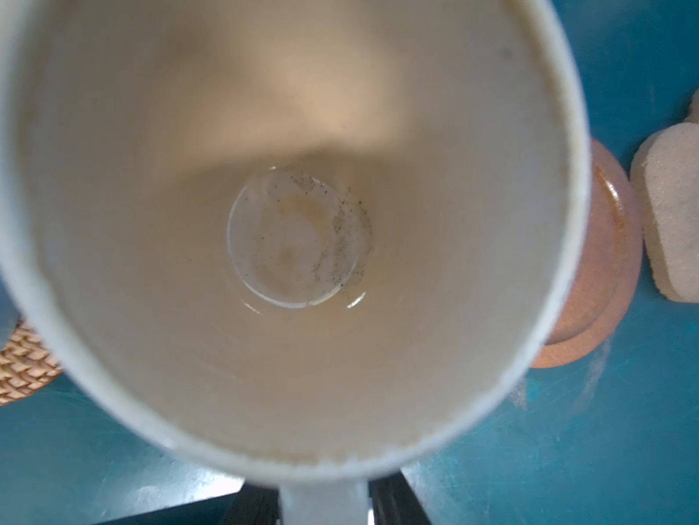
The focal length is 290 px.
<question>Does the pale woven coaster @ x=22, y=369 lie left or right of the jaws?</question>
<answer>left</answer>
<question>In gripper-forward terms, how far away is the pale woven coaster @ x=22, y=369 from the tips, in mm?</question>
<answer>about 32 mm</answer>
